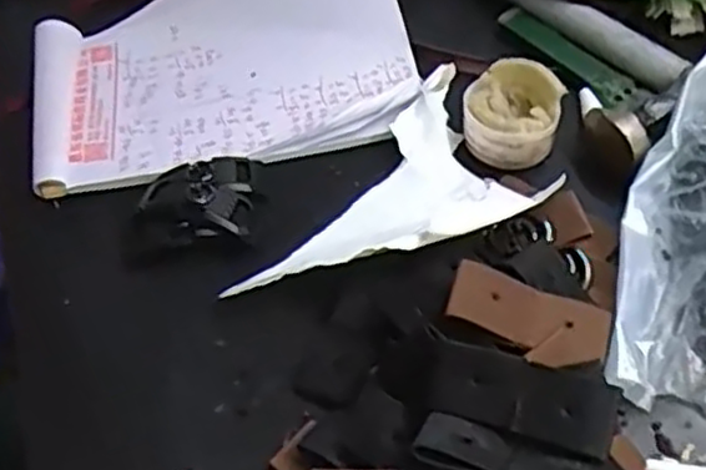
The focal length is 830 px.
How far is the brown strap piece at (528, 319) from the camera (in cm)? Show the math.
Opposite edges: (450, 292), (606, 350)
True size ≈ 6.6 cm
Size in pixels = √((606 - 450)² + (350 - 292)²) = 166 px
Depth = focal length × true size / size in pixels = 830 × 6.6 / 166 = 33.0 cm
